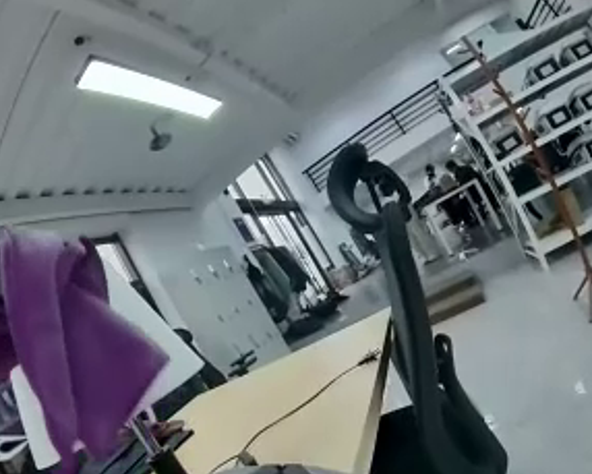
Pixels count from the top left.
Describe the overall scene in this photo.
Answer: This is a tilted view of a bright indoor workspace with white walls and a high ceiling. A desk and a black office chair are in the foreground, with purple fabric on the left. Farther back there are lockers, tall windows, white shelving and a few people near a table.
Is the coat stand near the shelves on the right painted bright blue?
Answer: No, the stand by the shelves is reddish-brown.
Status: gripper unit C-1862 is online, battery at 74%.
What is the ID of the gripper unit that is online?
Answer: C-1862
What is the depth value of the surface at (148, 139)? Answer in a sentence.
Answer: The photo places the surface at (148, 139) at a depth of 2.94 m.
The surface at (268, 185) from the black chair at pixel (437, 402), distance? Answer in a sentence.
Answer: A straight line from the surface at (268, 185) to the black chair at pixel (437, 402) would be 4.94 m long.
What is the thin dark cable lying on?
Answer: The light wooden tabletop.
